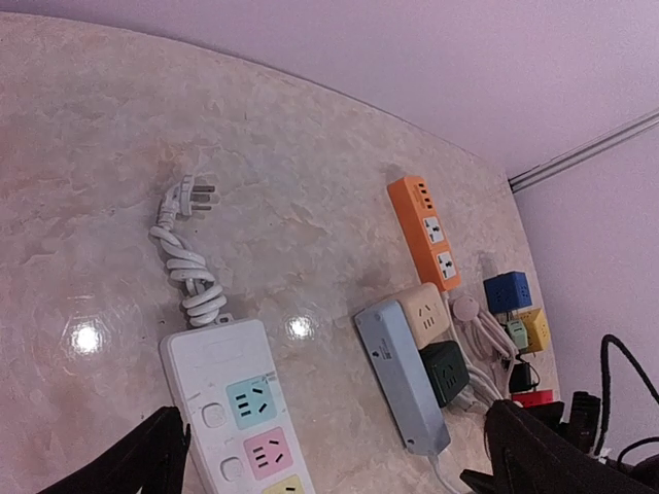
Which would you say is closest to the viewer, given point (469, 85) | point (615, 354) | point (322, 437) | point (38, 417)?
point (38, 417)

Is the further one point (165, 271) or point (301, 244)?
point (301, 244)

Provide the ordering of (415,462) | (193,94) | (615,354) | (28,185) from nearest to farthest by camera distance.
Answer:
(28,185) < (193,94) < (415,462) < (615,354)

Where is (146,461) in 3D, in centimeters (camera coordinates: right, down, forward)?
(-4.5, 5.2, 7.1)

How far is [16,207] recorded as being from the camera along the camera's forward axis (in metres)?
0.199

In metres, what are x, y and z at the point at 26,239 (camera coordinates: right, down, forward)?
(-0.220, -0.006, 0.199)

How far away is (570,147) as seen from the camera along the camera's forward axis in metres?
0.747

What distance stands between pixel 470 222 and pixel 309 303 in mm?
386

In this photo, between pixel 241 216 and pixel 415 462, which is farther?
pixel 415 462

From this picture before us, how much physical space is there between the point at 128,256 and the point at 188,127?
14.1 cm

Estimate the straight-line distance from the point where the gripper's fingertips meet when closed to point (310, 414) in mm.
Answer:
231

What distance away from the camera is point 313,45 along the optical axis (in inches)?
15.67

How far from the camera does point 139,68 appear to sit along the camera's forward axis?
297 mm

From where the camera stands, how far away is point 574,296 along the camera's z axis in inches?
29.71

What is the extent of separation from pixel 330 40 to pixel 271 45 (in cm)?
7.1

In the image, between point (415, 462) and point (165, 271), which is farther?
point (415, 462)

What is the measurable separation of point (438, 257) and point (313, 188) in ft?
0.597

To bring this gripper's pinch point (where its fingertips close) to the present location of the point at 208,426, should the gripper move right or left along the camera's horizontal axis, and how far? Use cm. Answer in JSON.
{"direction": "left", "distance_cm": 8.4}

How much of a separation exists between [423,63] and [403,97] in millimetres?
75

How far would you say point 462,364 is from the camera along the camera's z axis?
0.376m

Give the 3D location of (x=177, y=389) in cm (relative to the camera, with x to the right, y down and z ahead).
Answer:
(-10.2, 9.5, 21.6)

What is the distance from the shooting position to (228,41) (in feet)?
1.201

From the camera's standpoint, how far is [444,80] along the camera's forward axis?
492mm

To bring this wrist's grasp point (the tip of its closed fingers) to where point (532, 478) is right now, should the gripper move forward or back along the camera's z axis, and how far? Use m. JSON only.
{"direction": "back", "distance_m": 0.026}

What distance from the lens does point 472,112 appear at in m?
0.580

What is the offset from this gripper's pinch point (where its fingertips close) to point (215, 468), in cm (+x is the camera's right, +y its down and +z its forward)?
(-7.9, 10.0, 11.4)

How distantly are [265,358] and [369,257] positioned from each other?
0.633 ft
